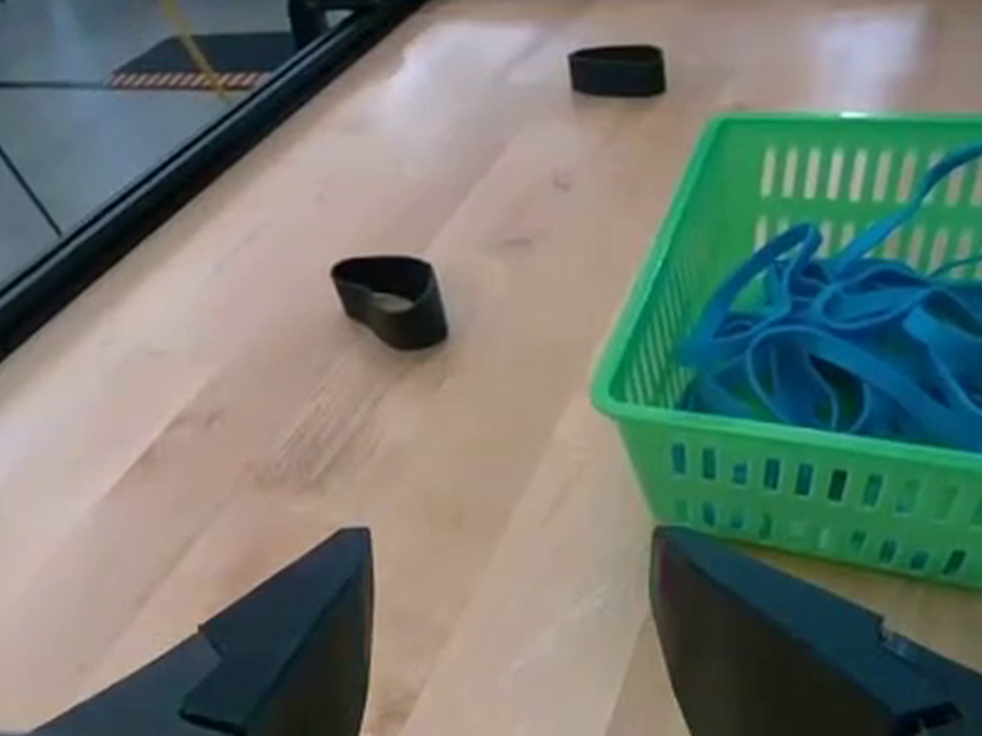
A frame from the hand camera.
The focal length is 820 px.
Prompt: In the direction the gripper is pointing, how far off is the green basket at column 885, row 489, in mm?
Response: About 63 mm.

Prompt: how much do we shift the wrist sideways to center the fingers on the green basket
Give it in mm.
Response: Right by 86 mm.

